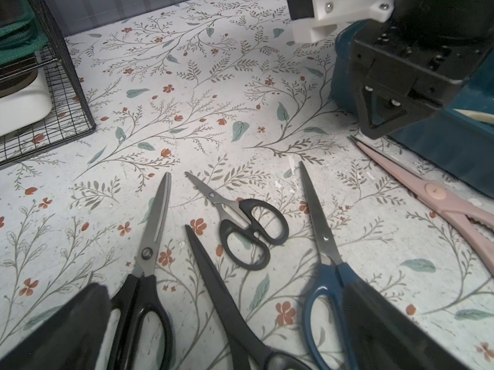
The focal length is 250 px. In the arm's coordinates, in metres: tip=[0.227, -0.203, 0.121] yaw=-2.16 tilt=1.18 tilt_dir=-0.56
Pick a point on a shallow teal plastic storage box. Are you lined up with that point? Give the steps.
Shallow teal plastic storage box: pixel (448, 139)
Going straight down, the gripper lands at: (232, 333)
Gap right in the picture ≈ 0.202 m
Gap up in the picture ≈ 0.133 m
Picture right, in the arm's axes = (cos(yaw), sin(yaw)) = (cos(-2.16), sin(-2.16)) = (-0.556, -0.831)
Picture up, in the arm's axes = (-sin(yaw), cos(yaw)) = (0.831, -0.556)
Move = gap right · picture right + gap up · picture up = 0.202 · (-0.556, -0.831) + 0.133 · (0.831, -0.556) = (-0.002, -0.242) m
Goal = tip + move = (0.227, -0.203) + (-0.002, -0.242) = (0.225, -0.445) m
Distance to move = √((-0.002)² + (-0.242)²) = 0.242 m
Lined up (within 0.02 m)? 0.242 ≥ 0.02, so no
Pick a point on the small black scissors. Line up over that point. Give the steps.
Small black scissors: pixel (241, 208)
Going straight down, the gripper lands at: (232, 333)
Gap right in the picture ≈ 0.011 m
Gap up in the picture ≈ 0.093 m
Picture right, in the arm's axes = (cos(yaw), sin(yaw)) = (cos(-2.16), sin(-2.16)) = (-0.556, -0.831)
Picture up, in the arm's axes = (-sin(yaw), cos(yaw)) = (0.831, -0.556)
Move = gap right · picture right + gap up · picture up = 0.011 · (-0.556, -0.831) + 0.093 · (0.831, -0.556) = (0.071, -0.061) m
Goal = tip + move = (0.227, -0.203) + (0.071, -0.061) = (0.298, -0.264) m
Distance to move = √(0.071² + (-0.061)²) = 0.094 m
Already lined up (within 0.02 m)? 0.094 ≥ 0.02, so no
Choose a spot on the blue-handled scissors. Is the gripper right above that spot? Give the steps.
Blue-handled scissors: pixel (335, 277)
Going straight down, the gripper lands at: (232, 333)
Gap right in the picture ≈ 0.080 m
Gap up in the picture ≈ 0.033 m
Picture right, in the arm's axes = (cos(yaw), sin(yaw)) = (cos(-2.16), sin(-2.16)) = (-0.556, -0.831)
Picture up, in the arm's axes = (-sin(yaw), cos(yaw)) = (0.831, -0.556)
Move = gap right · picture right + gap up · picture up = 0.080 · (-0.556, -0.831) + 0.033 · (0.831, -0.556) = (-0.017, -0.085) m
Goal = tip + move = (0.227, -0.203) + (-0.017, -0.085) = (0.210, -0.288) m
Distance to move = √((-0.017)² + (-0.085)²) = 0.087 m
Lined up (within 0.02 m)? 0.087 ≥ 0.02, so no
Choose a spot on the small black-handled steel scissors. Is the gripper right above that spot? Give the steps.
Small black-handled steel scissors: pixel (136, 298)
Going straight down, the gripper lands at: (232, 333)
Gap right in the picture ≈ -0.074 m
Gap up in the picture ≈ 0.020 m
Picture right, in the arm's axes = (cos(yaw), sin(yaw)) = (cos(-2.16), sin(-2.16)) = (-0.556, -0.831)
Picture up, in the arm's axes = (-sin(yaw), cos(yaw)) = (0.831, -0.556)
Move = gap right · picture right + gap up · picture up = -0.074 · (-0.556, -0.831) + 0.020 · (0.831, -0.556) = (0.058, 0.050) m
Goal = tip + move = (0.227, -0.203) + (0.058, 0.050) = (0.285, -0.153) m
Distance to move = √(0.058² + 0.050²) = 0.077 m
Lined up (within 0.02 m)? 0.077 ≥ 0.02, so no
